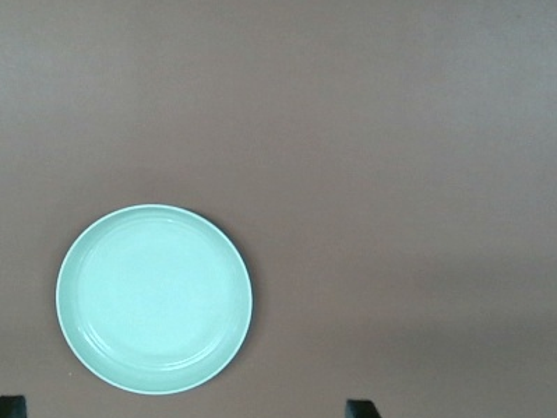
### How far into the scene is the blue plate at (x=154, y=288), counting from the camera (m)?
Relative to the camera, the blue plate at (x=154, y=288) sits at a depth of 0.565 m.

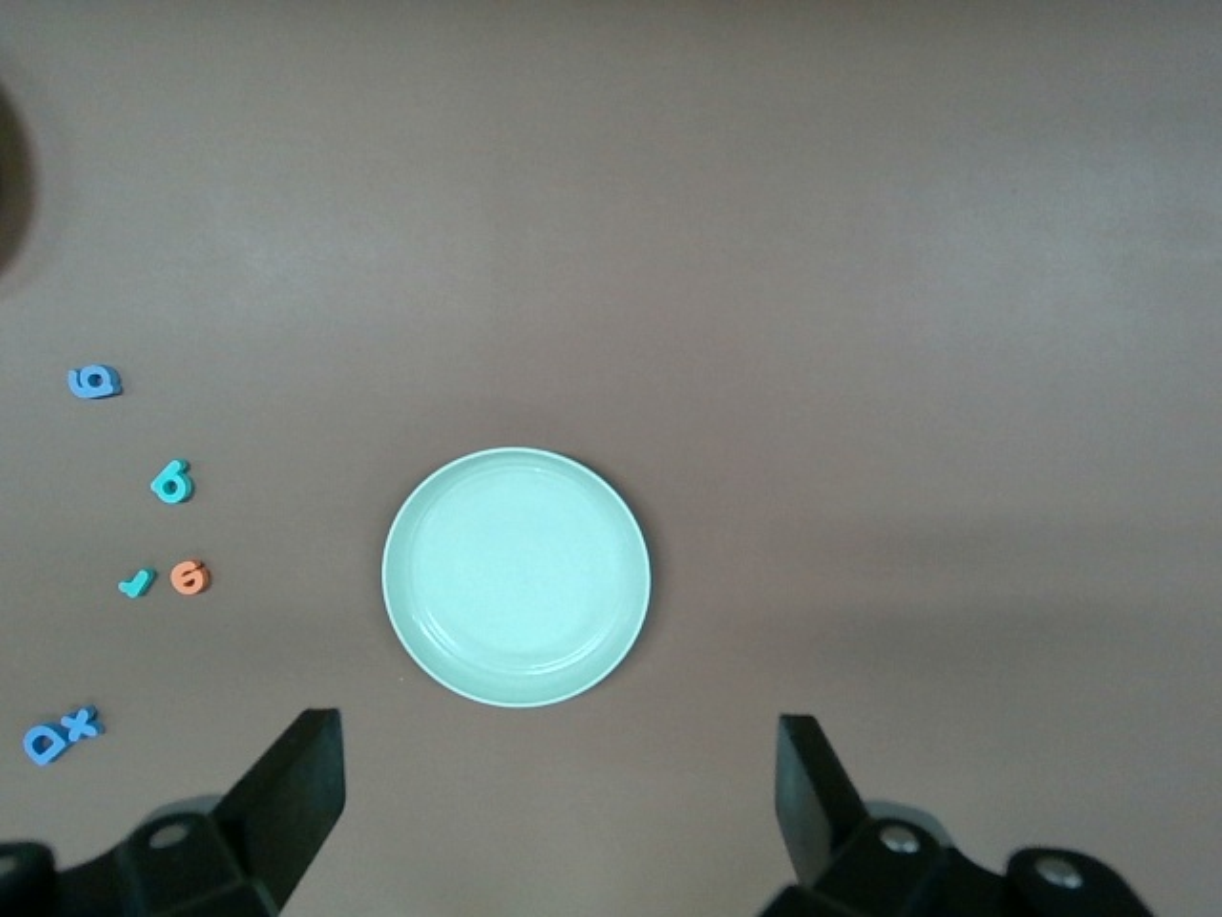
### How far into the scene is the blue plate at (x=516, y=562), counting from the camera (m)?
Relative to the camera, the blue plate at (x=516, y=562) sits at a depth of 0.565 m.

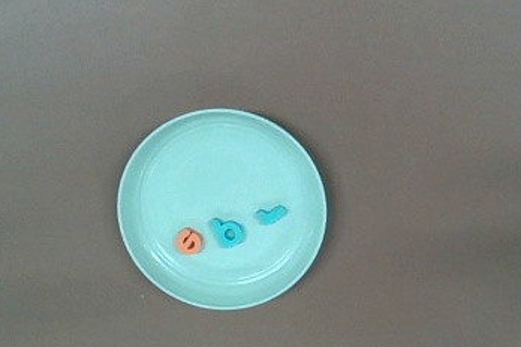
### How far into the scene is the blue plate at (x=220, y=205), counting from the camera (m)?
Relative to the camera, the blue plate at (x=220, y=205) sits at a depth of 0.570 m.

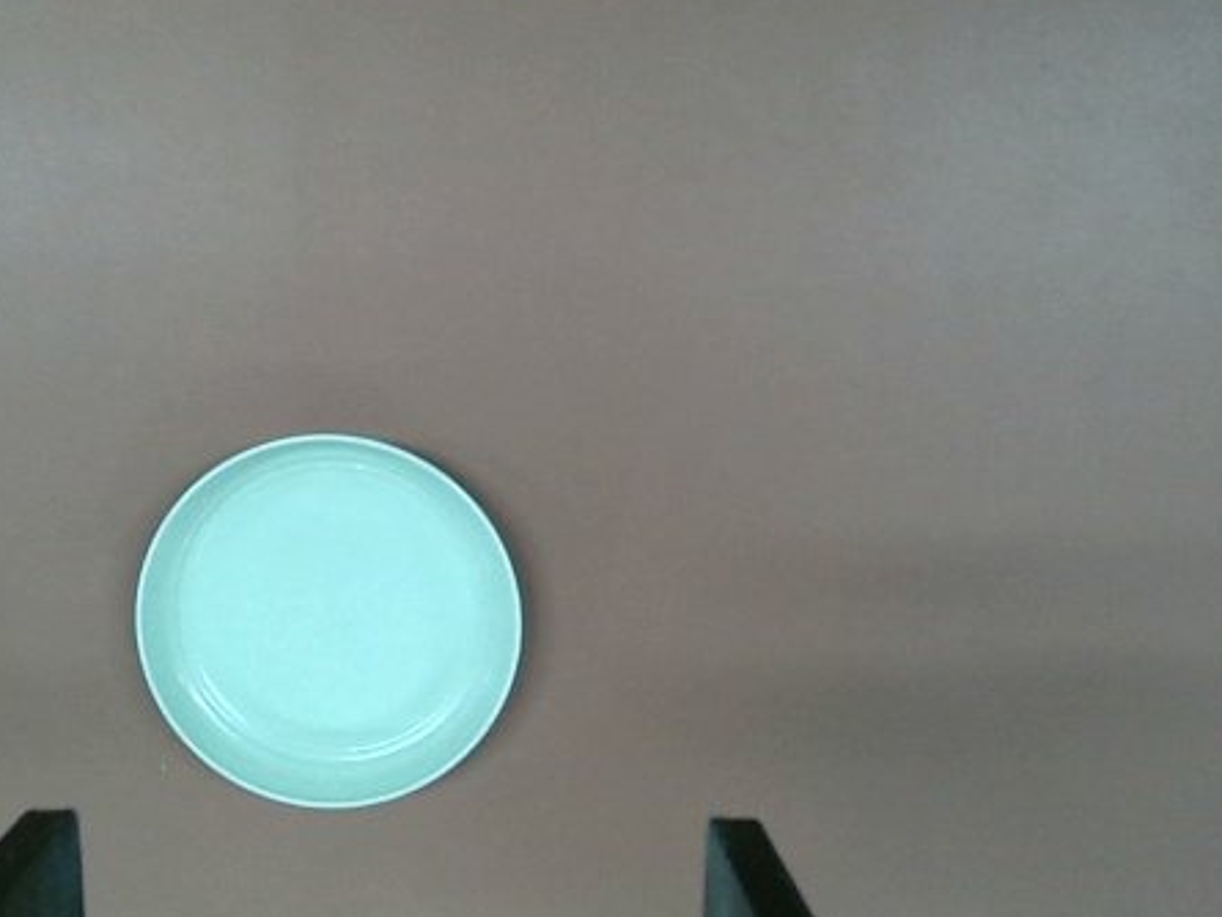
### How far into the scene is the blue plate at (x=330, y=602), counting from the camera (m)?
Relative to the camera, the blue plate at (x=330, y=602) sits at a depth of 0.565 m.

